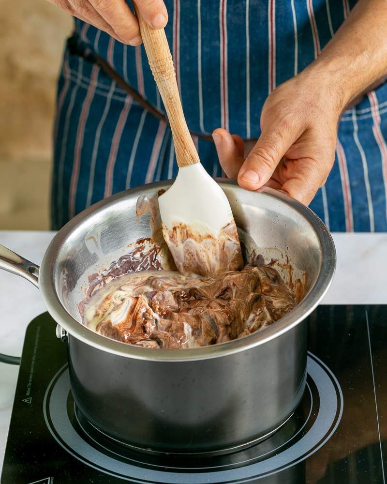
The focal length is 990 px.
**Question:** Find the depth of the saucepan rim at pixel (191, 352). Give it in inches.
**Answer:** 24.6 in

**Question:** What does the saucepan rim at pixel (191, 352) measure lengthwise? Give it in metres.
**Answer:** 0.190 m

